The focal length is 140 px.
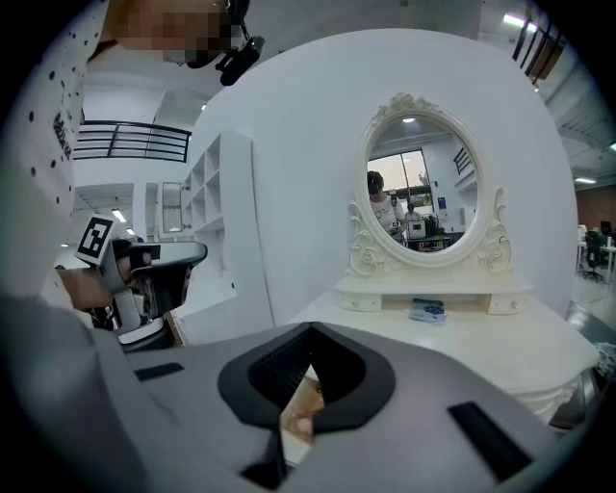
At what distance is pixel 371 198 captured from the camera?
556 millimetres

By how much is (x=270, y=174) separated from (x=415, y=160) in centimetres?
81.0

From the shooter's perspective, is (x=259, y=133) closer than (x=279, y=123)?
No

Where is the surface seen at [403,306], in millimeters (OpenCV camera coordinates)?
(352, 212, 466)

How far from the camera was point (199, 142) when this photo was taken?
1628 mm

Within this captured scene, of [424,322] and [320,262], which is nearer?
[424,322]

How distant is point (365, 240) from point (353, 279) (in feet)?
0.573

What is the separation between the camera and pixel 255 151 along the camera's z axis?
3.070 ft

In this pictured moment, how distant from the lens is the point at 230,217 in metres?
0.837

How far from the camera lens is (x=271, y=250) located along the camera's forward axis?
0.966 meters

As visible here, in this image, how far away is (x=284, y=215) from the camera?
2.815 feet

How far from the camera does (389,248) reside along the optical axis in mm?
522

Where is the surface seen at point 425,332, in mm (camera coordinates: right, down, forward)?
(328, 234, 311)

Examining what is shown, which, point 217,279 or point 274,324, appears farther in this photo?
point 217,279

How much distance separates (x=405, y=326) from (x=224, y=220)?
100.6cm

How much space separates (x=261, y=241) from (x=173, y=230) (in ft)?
3.693

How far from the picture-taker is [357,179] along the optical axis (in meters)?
0.554

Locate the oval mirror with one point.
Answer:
[420, 187]
